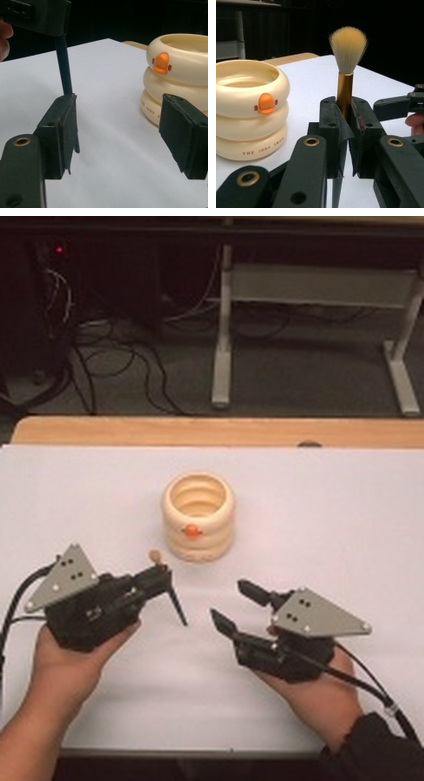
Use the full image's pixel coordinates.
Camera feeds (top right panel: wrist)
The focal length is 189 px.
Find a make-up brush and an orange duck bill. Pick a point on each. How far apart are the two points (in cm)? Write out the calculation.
Make-up brush: at (348, 48), depth ≈ 8.8 cm
Orange duck bill: at (266, 103), depth ≈ 19.0 cm
Gap across the image ≈ 7.4 cm
Depth gap = 19.0 - 8.8 = 10.2 cm
Total distance = √(gap across the image² + depth gap²) = √(7.4² + 10.2²) = 12.6 cm
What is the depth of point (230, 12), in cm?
156.1
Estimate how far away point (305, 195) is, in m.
0.049
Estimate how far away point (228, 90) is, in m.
0.181
